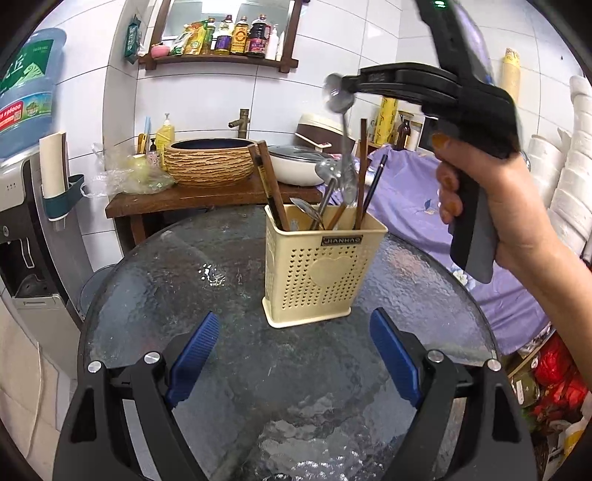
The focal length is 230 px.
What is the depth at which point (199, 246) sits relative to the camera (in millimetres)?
454

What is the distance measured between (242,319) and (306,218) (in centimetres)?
17.2

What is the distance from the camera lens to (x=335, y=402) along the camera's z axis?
0.224 meters

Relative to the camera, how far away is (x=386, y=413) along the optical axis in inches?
8.27

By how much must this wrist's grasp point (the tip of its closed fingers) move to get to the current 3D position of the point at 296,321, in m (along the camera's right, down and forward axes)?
(0.001, 0.070, 0.190)

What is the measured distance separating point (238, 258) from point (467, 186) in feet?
1.307

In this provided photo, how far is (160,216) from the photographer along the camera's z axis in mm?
756

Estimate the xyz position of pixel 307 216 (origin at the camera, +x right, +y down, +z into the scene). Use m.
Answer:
(0.015, -0.043, 0.292)

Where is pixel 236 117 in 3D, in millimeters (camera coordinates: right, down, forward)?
(-294, -660, 969)

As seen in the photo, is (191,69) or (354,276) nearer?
(354,276)

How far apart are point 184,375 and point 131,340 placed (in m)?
0.260

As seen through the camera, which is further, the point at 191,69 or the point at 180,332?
the point at 191,69

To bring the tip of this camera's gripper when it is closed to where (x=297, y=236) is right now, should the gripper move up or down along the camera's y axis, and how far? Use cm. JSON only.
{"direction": "up", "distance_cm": 4.8}

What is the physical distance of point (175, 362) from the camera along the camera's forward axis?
7.3 centimetres

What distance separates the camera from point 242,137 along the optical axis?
971mm

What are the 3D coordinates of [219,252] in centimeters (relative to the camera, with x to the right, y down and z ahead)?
(-15.6, 0.5, 44.6)

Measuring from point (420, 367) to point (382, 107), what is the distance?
1400mm

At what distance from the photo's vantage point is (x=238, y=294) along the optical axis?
0.358 meters

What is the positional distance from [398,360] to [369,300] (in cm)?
32.2

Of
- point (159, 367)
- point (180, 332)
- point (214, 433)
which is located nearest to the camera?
point (159, 367)

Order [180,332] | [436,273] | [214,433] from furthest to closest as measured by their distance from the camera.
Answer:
1. [436,273]
2. [180,332]
3. [214,433]

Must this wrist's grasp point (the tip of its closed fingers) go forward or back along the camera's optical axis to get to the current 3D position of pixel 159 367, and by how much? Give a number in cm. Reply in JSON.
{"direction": "back", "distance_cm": 6.4}

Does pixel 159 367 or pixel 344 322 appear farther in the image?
pixel 344 322

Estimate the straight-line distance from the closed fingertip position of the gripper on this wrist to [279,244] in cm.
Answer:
11.1

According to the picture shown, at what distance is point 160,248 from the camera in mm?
425

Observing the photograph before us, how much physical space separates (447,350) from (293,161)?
0.730 meters

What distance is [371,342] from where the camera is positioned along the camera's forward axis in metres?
0.307
